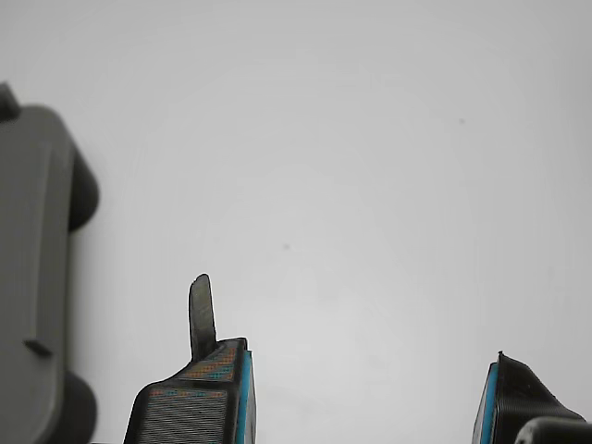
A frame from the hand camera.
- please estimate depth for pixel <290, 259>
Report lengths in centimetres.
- 31.3 cm
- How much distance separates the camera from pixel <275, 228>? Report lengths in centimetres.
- 32.1 cm
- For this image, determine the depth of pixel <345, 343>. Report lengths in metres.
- 0.294 m
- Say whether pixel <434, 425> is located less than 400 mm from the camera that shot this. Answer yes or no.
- yes
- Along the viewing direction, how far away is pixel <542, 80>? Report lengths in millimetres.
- 359 mm
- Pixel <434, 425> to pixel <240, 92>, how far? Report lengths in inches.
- 8.4 in
